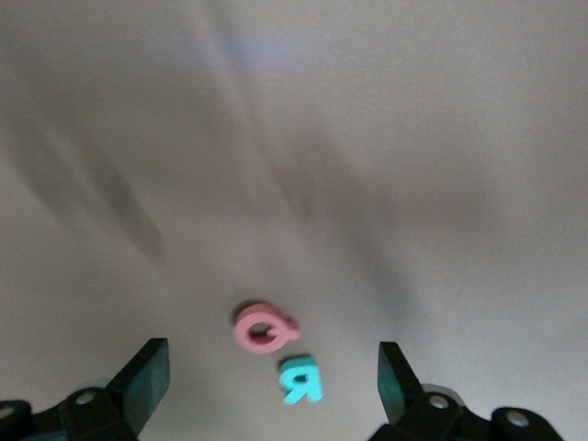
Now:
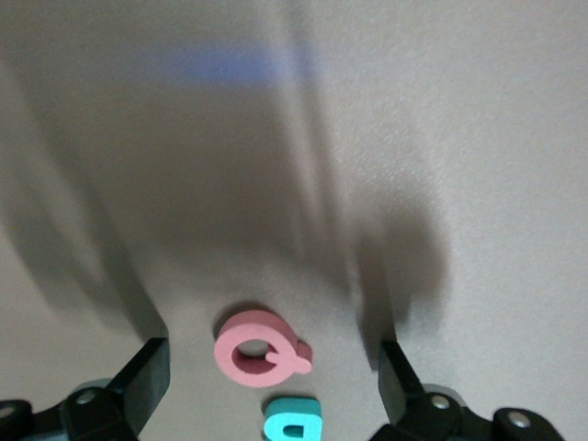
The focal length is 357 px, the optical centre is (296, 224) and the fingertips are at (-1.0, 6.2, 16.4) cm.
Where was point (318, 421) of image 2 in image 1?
[316, 370]
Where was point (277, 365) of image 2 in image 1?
[277, 336]
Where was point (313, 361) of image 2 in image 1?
[300, 329]
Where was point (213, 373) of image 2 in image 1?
[234, 347]
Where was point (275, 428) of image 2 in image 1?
[287, 379]
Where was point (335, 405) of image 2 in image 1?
[326, 358]
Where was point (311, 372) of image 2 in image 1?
[300, 337]
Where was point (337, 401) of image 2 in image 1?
[327, 354]
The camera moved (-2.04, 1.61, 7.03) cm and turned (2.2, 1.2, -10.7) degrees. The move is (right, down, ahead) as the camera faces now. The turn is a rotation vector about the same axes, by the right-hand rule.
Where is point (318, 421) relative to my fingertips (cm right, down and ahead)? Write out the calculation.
Match in image 1: (316, 370)
Lens distortion: small
Without the rotation = (316, 370) rotated by (-2.2, -1.2, 10.7) degrees = (280, 387)
Parallax in x = 280 - 318 = -38 px
Pixels from centre = 280 - 296 = -16 px
Depth = (focal length × move right - pixels from centre × move ahead) / parallax = (357 × (-2.04) - (-16) × 7.03) / (-38) = (-728.28 - (-112.48)) / (-38) = -615.8 / (-38) = 16.2 cm
Right of the camera = (x - centre x) × depth / focal length = (318 - 296) × 16.2 / 357 = 1.0 cm
Down from the camera = (y - centre y) × depth / focal length = (421 - 224) × 16.2 / 357 = 8.9 cm
Offset = (right, down, depth) - fingertips = (1.0, 8.9, 16.2) - (-1.0, 6.2, 16.4) = (2.0, 2.7, -0.2) cm
Between the fingers? no
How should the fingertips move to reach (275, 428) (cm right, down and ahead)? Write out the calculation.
Match in image 1: (287, 379)
Lens distortion: small
Without the rotation = (287, 379) rotated by (-2.2, -1.2, 10.7) degrees = (249, 391)
Parallax in y = 391 - 428 = -37 px
Pixels from centre = 391 - 224 = 167 px
Depth = (focal length × move down - pixels from centre × move ahead) / parallax = (357 × 1.61 - 167 × 7.03) / (-37) = (574.77 - 1174.01) / (-37) = -599.24 / (-37) = 16.2 cm
Right of the camera = (x - centre x) × depth / focal length = (275 - 296) × 16.2 / 357 = -1.0 cm
Down from the camera = (y - centre y) × depth / focal length = (428 - 224) × 16.2 / 357 = 9.3 cm
Offset = (right, down, depth) - fingertips = (-1.0, 9.3, 16.2) - (-1.0, 6.2, 16.4) = (0.0, 3.1, -0.2) cm
Between the fingers? no
